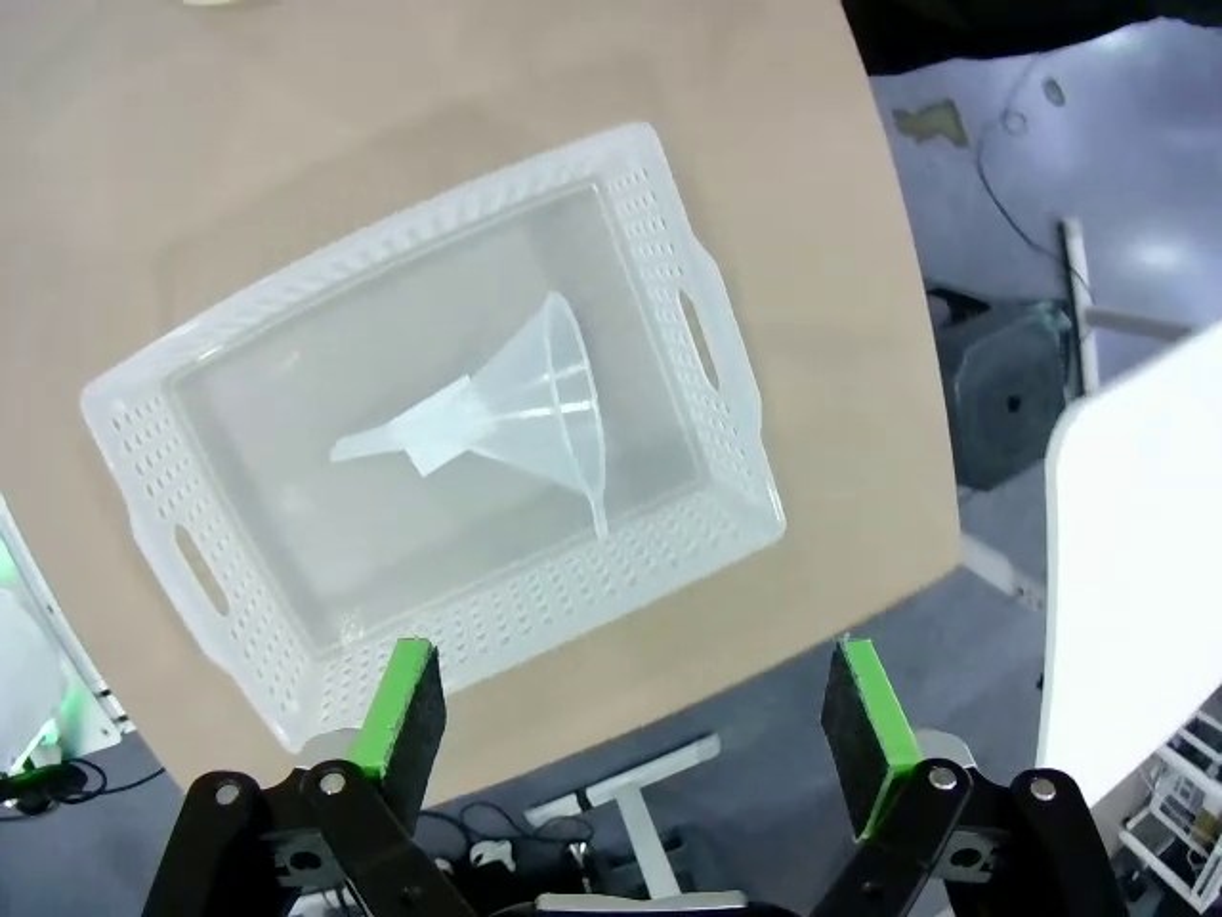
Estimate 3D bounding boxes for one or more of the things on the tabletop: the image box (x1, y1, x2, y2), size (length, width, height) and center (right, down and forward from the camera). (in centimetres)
- white plastic basket: [82, 124, 785, 751]; [31.8, 21.4, 7.1]; [-9.0, -0.4, 33.5] cm

